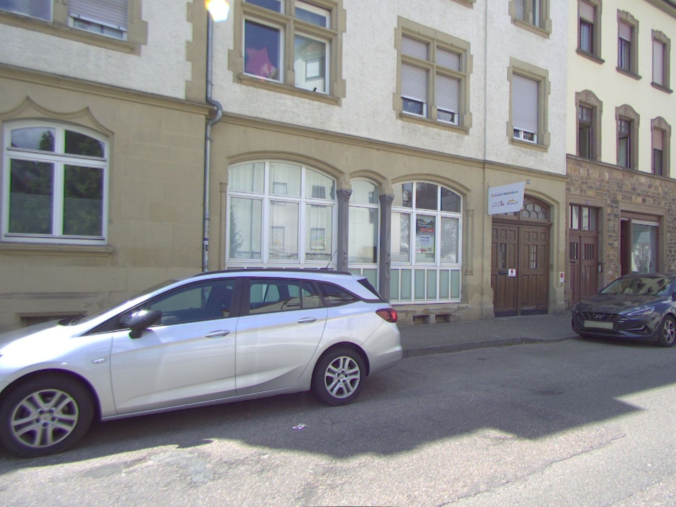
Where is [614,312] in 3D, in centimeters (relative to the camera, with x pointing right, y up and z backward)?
(561, -114, -820)

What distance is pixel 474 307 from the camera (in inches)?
435

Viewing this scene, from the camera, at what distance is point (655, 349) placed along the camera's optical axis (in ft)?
24.1

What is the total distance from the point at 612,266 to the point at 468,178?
7.17 m

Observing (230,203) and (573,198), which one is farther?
(573,198)

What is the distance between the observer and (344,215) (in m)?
9.30

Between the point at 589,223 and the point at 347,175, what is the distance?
9.87 meters

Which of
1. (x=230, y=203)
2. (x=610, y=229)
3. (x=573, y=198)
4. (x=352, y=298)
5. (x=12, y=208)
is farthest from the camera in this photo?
(x=610, y=229)

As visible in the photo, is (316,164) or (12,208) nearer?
(12,208)

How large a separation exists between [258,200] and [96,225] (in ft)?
9.55

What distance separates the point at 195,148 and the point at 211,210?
1.11 meters

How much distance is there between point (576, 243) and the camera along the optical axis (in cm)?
1354

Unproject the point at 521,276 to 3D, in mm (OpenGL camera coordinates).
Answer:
(5580, -660, -12358)

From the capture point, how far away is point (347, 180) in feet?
31.1

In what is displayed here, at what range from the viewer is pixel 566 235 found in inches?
524

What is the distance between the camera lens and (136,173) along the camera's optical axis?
7211 millimetres

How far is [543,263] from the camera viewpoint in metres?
12.8

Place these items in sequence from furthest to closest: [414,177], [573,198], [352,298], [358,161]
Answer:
1. [573,198]
2. [414,177]
3. [358,161]
4. [352,298]

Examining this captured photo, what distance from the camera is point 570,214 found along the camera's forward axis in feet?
48.7

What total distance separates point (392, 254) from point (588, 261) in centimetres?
811

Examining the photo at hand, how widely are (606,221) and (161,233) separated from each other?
14057 millimetres

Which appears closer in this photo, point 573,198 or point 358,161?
point 358,161

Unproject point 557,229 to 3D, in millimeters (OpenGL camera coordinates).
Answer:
(6833, 716, -12662)
